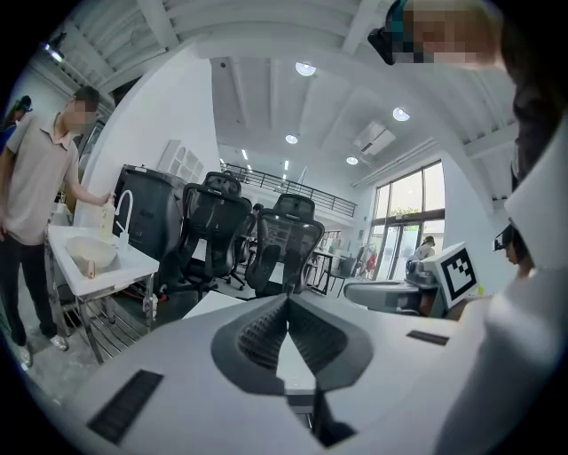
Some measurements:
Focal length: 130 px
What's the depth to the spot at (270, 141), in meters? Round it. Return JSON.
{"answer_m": 5.50}

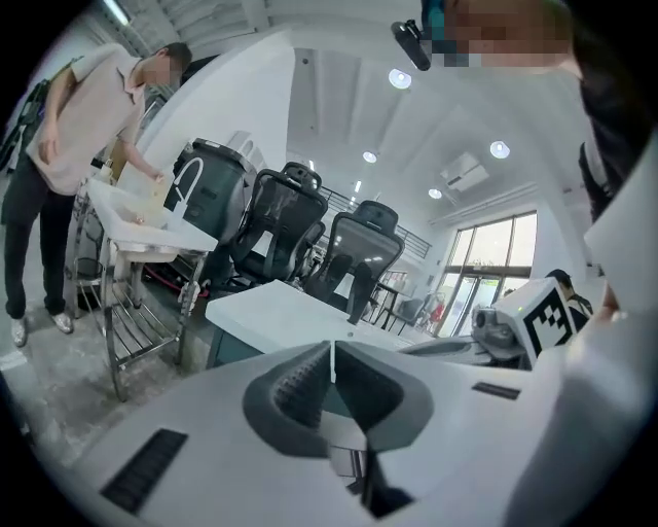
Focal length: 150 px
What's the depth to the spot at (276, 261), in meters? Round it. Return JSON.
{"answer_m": 1.04}

